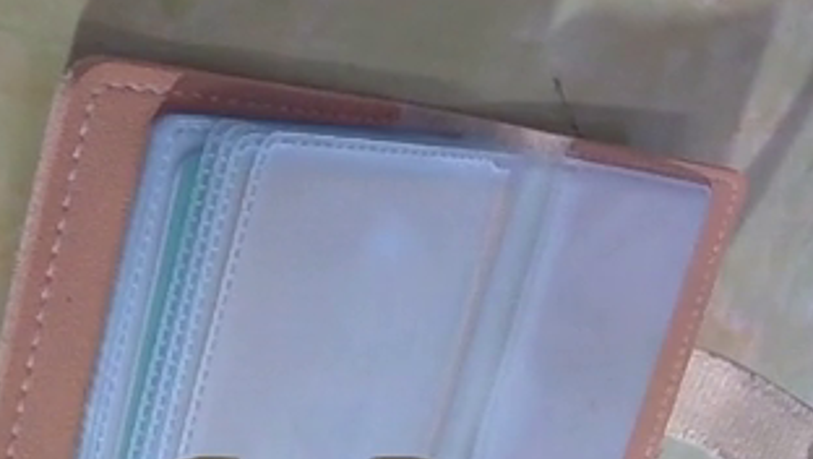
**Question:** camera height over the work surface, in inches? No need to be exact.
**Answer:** 4 inches.

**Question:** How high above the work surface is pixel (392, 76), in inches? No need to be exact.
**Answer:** 0 inches.

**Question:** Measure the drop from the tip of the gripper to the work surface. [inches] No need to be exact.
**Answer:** 2 inches.

